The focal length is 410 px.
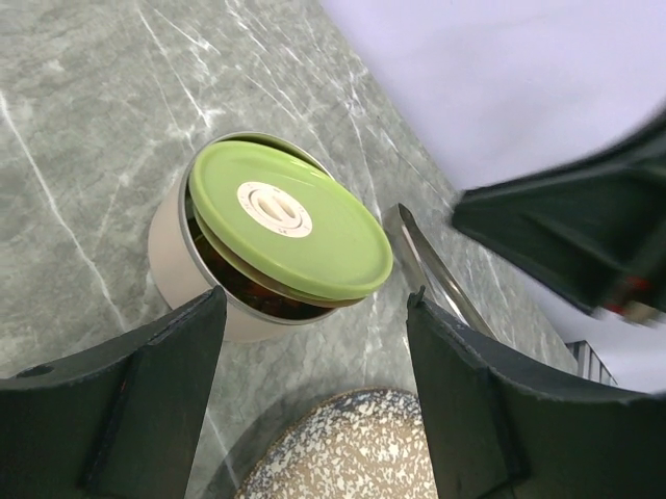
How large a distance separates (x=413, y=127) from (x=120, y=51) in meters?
0.37

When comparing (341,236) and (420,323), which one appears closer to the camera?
(420,323)

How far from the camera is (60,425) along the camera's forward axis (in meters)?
0.06

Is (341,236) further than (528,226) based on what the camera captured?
Yes

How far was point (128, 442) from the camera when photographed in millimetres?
81

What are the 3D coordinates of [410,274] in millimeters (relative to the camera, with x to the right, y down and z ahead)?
(75, 22, 388)

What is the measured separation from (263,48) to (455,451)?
37.7cm

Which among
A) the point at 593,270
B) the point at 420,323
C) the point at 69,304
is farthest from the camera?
the point at 69,304

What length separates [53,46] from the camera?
0.808 ft

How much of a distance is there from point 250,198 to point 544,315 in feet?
1.73

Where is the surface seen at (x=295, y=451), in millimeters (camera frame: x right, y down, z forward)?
(-21, 116, 235)

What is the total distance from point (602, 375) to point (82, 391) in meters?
0.70

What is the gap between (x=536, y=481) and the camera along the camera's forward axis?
0.199 feet

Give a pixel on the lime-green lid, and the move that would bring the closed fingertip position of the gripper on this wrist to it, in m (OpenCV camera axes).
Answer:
(286,222), offset (-0.017, -0.033, 0.059)

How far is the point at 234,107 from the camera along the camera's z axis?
324 mm

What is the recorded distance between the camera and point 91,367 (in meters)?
0.08

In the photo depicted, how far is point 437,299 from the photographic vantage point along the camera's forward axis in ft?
1.30

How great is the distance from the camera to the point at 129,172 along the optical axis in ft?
0.81
